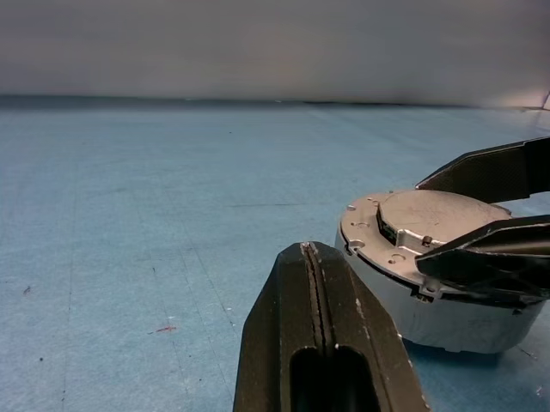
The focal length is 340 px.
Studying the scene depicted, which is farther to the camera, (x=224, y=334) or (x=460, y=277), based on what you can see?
(x=224, y=334)

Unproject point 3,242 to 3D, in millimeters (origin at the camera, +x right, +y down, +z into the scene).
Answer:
(-158, 20, 195)

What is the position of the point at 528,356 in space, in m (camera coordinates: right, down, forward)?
(0.116, 0.068, 0.153)

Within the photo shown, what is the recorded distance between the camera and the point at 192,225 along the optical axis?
23.0 centimetres

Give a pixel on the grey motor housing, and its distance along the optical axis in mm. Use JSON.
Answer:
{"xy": [447, 321], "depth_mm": 126}

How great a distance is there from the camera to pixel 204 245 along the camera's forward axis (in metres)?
0.211

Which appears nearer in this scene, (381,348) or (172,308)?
(381,348)

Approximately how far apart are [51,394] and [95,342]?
0.024 meters

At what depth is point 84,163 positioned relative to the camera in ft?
1.001

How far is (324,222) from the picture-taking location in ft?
0.818

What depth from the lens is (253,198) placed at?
27.4 centimetres

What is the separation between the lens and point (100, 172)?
292mm

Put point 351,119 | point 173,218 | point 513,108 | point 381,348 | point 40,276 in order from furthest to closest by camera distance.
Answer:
1. point 513,108
2. point 351,119
3. point 173,218
4. point 40,276
5. point 381,348

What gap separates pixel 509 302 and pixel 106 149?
0.348 m

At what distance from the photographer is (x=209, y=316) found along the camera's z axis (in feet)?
0.521

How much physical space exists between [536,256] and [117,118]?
1.475 feet

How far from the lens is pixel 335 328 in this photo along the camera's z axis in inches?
2.50
